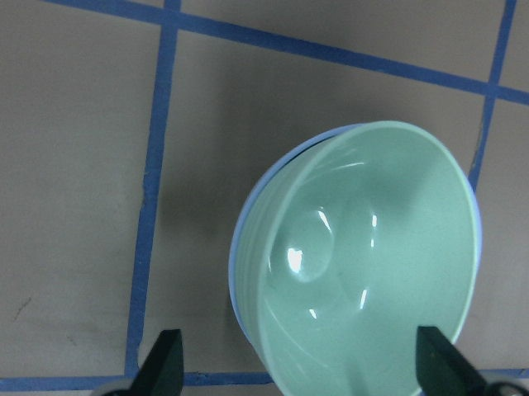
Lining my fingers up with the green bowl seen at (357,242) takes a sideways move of 5.1 cm right.
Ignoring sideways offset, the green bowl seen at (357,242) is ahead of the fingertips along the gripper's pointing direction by 11.5 cm.
